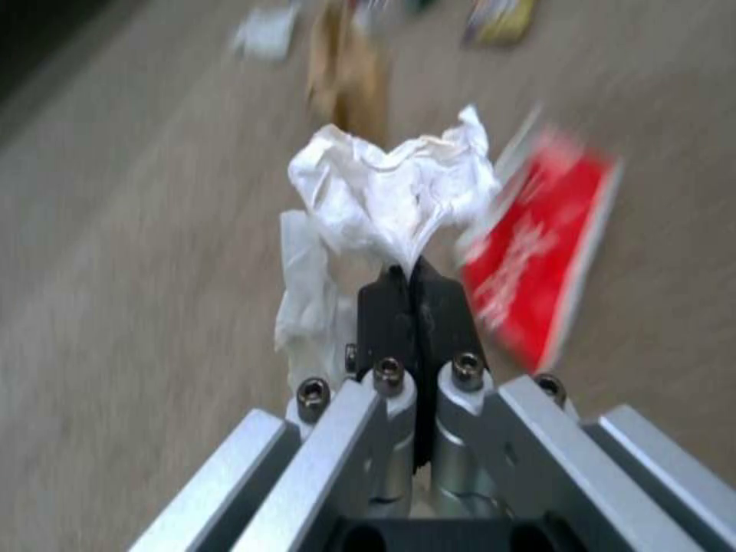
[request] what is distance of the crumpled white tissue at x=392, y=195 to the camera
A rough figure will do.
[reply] Roughly 13 cm.
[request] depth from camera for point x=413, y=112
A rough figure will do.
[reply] Roughly 43 cm.
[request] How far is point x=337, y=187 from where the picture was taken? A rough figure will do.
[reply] Roughly 13 cm.
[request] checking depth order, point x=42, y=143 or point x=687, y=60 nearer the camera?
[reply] Point x=687, y=60.
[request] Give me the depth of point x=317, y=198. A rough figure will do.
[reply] Roughly 13 cm.
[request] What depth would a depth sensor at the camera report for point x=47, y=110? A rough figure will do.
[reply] Roughly 67 cm.
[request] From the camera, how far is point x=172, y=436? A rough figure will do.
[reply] Roughly 31 cm.
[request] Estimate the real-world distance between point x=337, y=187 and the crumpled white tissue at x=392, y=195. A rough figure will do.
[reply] Roughly 2 cm.
